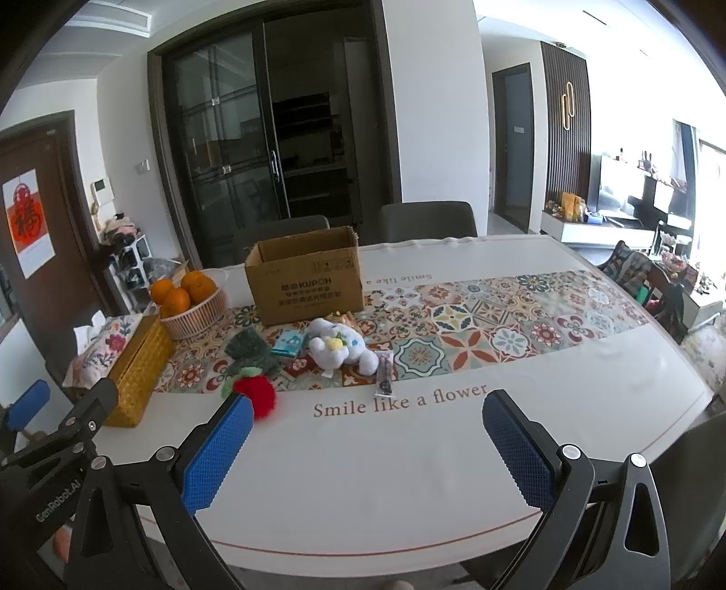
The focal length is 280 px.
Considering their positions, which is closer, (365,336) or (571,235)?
(365,336)

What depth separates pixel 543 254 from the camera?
0.783 metres

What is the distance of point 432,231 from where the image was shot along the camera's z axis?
3.130ft

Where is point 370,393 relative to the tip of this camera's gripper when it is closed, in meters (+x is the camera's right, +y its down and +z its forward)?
(0.003, 0.090, 0.301)

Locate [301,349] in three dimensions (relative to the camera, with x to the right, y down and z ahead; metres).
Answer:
(-0.122, 0.067, 0.505)

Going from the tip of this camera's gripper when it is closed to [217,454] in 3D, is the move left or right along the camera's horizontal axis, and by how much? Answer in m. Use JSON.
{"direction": "left", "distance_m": 0.053}

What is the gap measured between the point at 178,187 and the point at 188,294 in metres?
1.496

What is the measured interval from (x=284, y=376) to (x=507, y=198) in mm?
4116

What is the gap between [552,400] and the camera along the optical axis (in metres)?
0.363

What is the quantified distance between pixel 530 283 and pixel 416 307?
1.077 ft

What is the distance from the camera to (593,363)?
401mm

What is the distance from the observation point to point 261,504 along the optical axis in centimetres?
28.2

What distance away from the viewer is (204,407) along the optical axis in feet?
1.377

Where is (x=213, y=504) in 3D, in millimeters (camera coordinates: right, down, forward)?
(-211, 264, 273)

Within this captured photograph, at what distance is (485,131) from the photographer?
1.357 metres

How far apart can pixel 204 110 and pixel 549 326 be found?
6.876 ft

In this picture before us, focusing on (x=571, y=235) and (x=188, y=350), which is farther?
(x=571, y=235)

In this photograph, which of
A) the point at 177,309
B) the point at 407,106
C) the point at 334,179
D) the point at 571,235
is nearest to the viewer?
the point at 177,309

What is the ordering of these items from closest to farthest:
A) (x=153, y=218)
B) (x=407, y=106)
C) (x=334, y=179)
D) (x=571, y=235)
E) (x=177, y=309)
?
(x=177, y=309) → (x=407, y=106) → (x=153, y=218) → (x=571, y=235) → (x=334, y=179)

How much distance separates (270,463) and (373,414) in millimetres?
168

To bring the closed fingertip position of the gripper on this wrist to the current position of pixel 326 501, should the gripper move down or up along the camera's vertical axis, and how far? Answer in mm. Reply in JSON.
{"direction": "down", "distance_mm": 198}

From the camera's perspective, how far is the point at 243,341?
493 millimetres

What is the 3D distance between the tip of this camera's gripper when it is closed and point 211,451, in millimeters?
77

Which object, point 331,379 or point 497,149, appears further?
point 497,149

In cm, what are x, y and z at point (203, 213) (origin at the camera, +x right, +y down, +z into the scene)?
(-115.5, -69.9, 165.1)

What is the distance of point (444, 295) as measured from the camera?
2.081 feet

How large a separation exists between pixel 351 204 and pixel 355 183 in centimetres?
15.8
